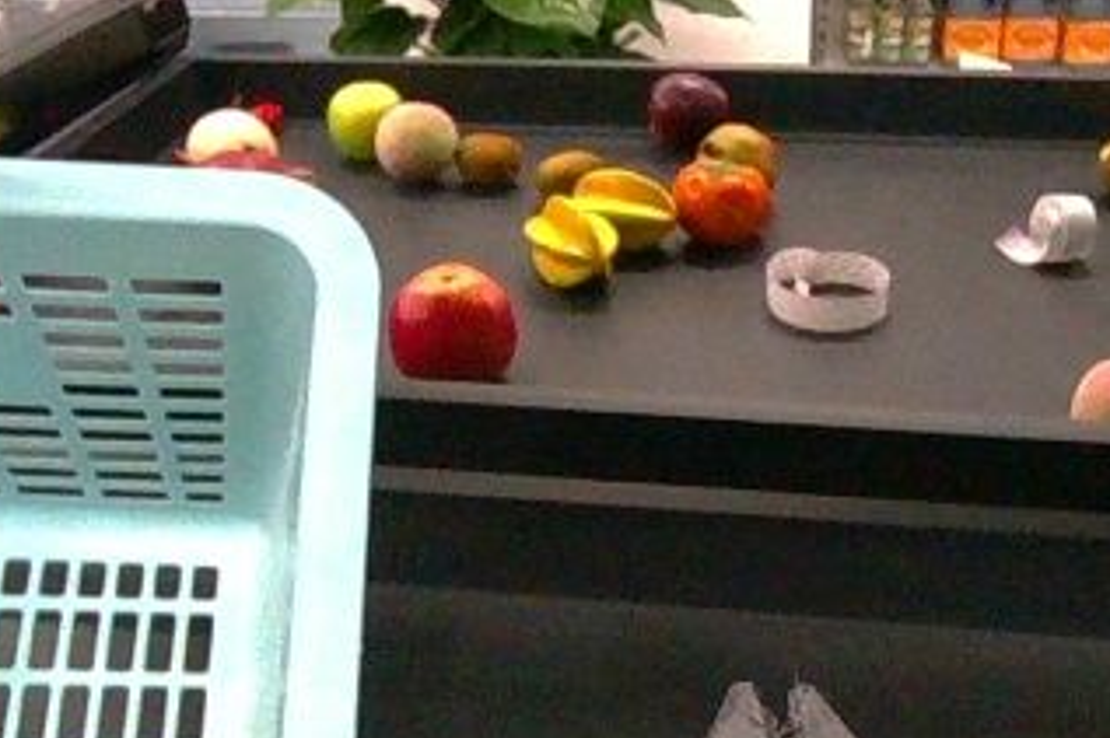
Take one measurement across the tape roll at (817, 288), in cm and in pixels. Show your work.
Real span: about 9.5 cm
Opposite edges: (768, 292), (887, 292)
Apparent span = 887 - 768 = 119 px
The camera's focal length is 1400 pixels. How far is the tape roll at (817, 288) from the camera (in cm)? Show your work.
Depth = focal length * real span / apparent span = 1400 * 9.5 / 119 = 111.8 cm
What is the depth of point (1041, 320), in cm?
109.4
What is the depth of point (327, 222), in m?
0.38
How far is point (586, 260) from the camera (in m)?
1.13
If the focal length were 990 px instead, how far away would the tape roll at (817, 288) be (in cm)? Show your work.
Depth = focal length * real span / apparent span = 990 * 9.5 / 119 = 79.0 cm
